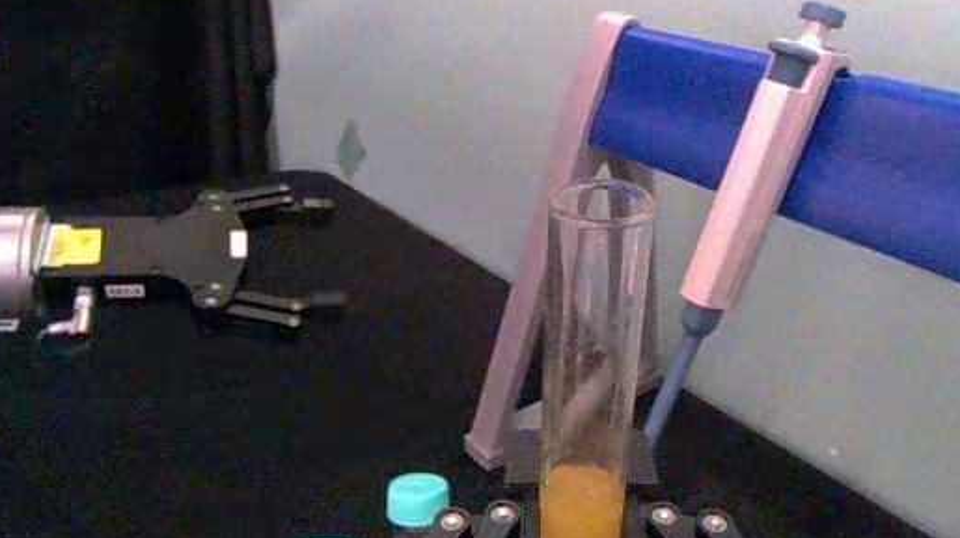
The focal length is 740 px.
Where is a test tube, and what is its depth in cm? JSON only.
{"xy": [604, 229], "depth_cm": 10.9}
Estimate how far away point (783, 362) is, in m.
0.490
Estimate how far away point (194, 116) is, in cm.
97.8
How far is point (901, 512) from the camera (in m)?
0.449
